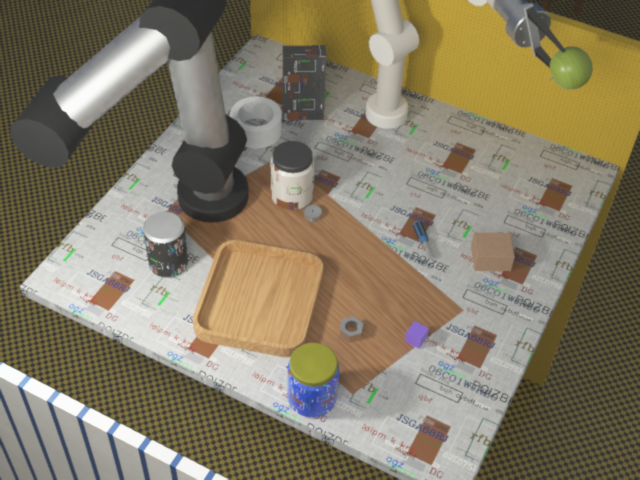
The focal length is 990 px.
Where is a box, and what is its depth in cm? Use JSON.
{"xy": [304, 82], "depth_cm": 204.9}
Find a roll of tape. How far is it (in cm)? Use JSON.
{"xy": [259, 112], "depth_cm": 211.6}
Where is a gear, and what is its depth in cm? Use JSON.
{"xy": [312, 213], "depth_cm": 193.8}
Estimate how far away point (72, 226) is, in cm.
303.6
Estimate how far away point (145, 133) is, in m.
3.311
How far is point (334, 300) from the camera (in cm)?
181.8
